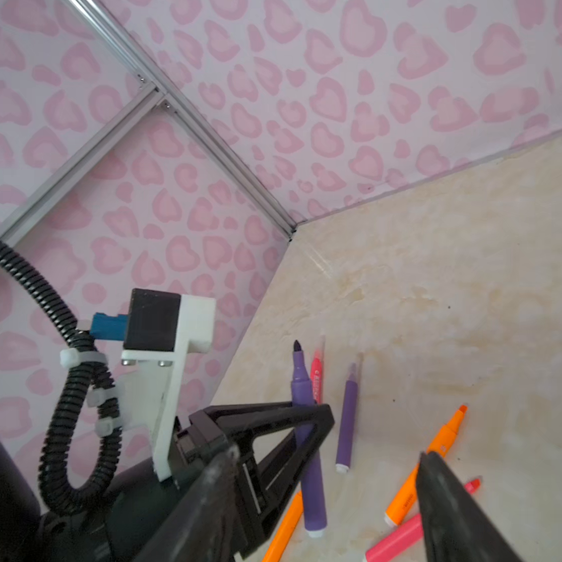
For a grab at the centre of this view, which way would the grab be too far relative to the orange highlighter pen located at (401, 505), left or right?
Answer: left
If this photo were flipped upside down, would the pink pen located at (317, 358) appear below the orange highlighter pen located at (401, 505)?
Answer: yes
